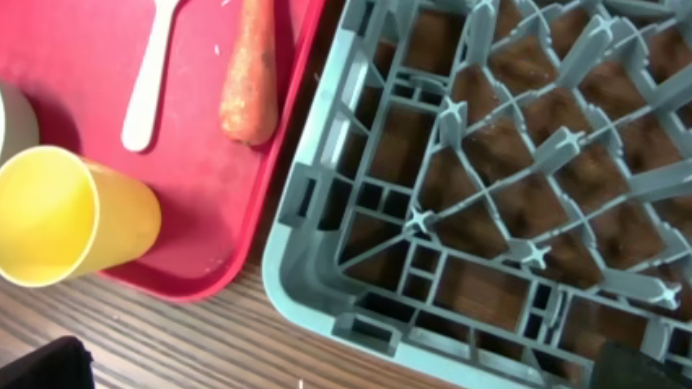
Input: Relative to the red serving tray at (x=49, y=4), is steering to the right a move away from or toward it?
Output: Away from
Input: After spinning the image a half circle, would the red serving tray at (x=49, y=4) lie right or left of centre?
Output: Right
